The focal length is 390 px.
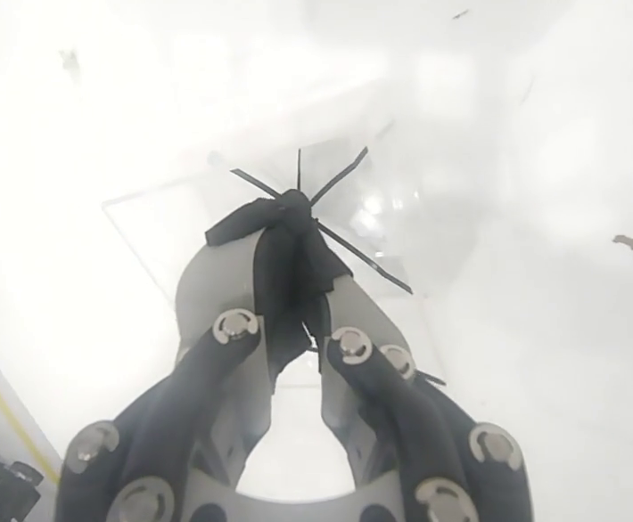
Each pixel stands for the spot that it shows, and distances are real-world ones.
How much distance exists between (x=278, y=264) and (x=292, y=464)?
227mm

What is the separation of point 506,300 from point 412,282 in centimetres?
3.6

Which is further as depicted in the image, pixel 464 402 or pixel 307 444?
pixel 307 444

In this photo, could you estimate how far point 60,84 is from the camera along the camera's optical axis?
6.13 inches

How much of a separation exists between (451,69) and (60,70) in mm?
149

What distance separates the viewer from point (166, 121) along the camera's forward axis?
15.4 cm

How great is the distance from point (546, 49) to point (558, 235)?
61mm

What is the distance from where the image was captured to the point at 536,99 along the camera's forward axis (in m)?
0.116

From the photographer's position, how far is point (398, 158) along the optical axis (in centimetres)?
13.8

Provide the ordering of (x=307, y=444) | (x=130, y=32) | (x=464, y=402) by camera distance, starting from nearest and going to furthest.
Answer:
(x=130, y=32) → (x=464, y=402) → (x=307, y=444)

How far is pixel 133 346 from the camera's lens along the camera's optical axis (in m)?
0.261

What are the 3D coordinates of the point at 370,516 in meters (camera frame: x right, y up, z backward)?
(0.008, -0.038, -0.063)

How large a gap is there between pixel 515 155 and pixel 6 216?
255mm

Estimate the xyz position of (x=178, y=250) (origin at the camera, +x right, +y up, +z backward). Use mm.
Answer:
(-70, 6, -196)

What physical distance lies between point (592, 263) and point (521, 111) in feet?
0.199

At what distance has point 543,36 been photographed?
0.351 ft

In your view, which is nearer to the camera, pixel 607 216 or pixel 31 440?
pixel 607 216

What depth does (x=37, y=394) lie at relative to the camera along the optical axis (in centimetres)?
35.1

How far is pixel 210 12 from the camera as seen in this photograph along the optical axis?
0.124 metres

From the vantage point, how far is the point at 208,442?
0.077 m

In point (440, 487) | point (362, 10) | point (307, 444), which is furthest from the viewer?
point (307, 444)

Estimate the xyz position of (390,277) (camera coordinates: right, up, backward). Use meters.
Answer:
(0.030, -0.006, -0.170)
